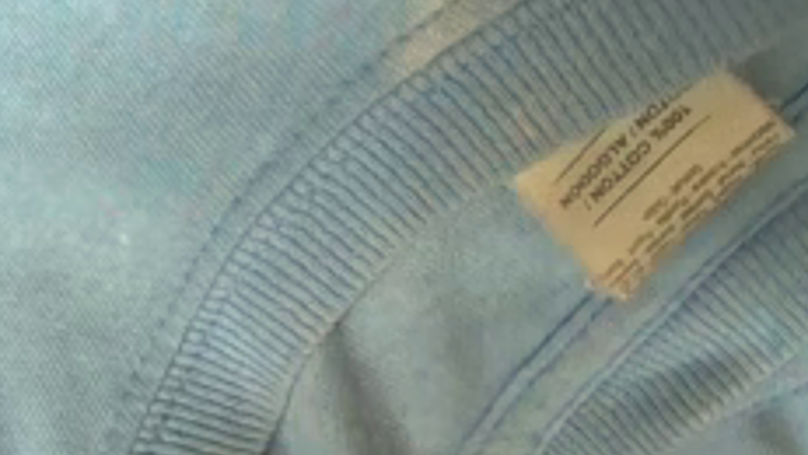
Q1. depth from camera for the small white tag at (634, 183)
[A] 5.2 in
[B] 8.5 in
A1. A

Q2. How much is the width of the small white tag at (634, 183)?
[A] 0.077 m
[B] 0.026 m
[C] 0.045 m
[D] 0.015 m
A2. D

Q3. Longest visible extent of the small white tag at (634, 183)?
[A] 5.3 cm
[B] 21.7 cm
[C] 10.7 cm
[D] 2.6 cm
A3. D

